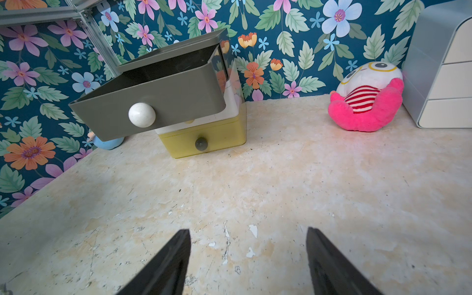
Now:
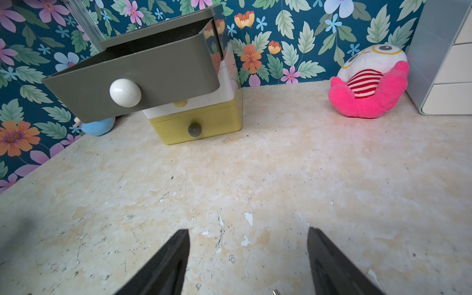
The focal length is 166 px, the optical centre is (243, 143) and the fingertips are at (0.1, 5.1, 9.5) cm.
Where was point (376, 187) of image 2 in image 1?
[375, 199]
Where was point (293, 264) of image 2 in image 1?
[297, 275]
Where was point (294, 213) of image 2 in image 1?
[297, 225]
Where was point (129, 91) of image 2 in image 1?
[145, 114]
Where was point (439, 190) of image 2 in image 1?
[436, 202]
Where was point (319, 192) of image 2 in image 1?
[320, 205]
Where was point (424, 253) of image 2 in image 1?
[423, 265]
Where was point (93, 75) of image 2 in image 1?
[114, 100]
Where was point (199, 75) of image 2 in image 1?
[207, 98]
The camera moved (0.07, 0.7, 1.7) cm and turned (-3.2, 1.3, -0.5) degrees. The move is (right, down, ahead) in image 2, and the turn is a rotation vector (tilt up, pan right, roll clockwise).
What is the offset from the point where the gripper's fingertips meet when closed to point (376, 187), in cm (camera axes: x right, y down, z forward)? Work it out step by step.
Same point in image 1: (375, 199)
Lens distortion: small, but non-square pixels can throw off triangulation
Estimated depth ≈ 22.4 cm
Right of the camera ≈ 17.9 cm
Down from the camera ≈ 5.5 cm
Offset = (right, down, depth) − fingertips = (17.9, 5.5, 22.4) − (0.1, 5.1, 9.5) = (17.8, 0.4, 12.9) cm
Between the fingers? no
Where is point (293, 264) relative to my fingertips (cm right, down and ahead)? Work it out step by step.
Same point in image 1: (297, 275)
Lens distortion: small
With the camera's turn undone = (297, 275) rotated by (3.2, -1.3, 0.5) degrees = (290, 260)
Parallax in y = 260 − 264 = -4 px, too small to triangulate
Estimated depth ≈ 18.3 cm
Right of the camera ≈ 5.5 cm
Down from the camera ≈ 12.5 cm
Offset = (right, down, depth) − fingertips = (5.5, 12.5, 18.3) − (0.1, 5.1, 9.5) = (5.4, 7.4, 8.8) cm
Between the fingers? no
